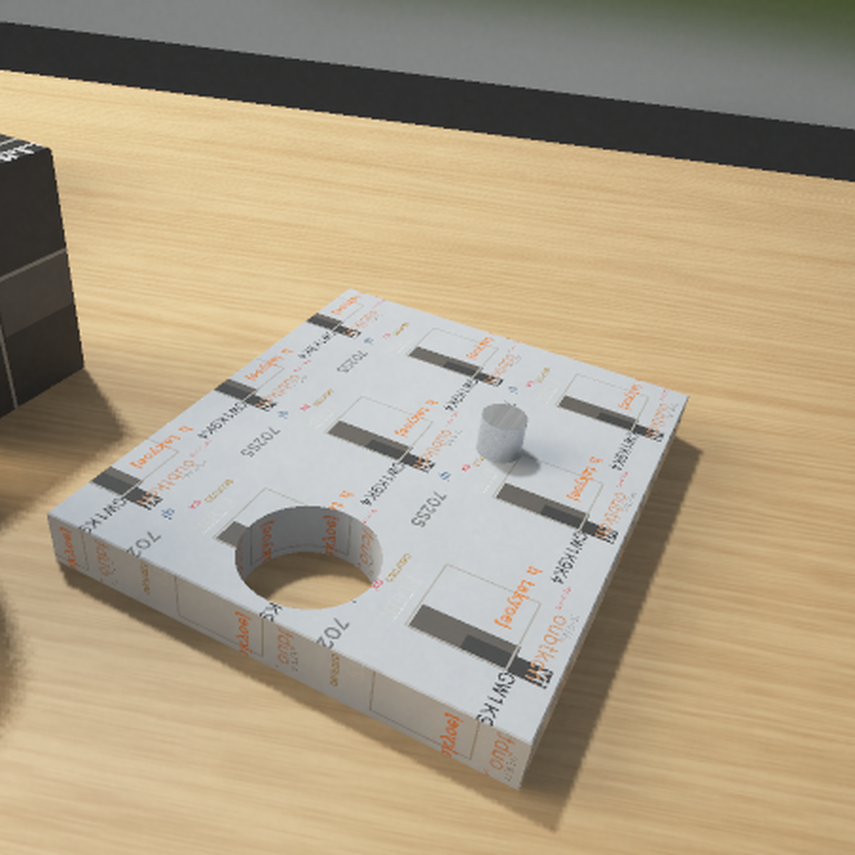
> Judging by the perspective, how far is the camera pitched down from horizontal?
35 degrees
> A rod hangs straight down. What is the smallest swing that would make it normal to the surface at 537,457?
0 degrees
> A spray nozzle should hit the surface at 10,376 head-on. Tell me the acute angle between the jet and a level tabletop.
0 degrees
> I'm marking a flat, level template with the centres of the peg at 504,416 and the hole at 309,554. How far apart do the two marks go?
3 inches
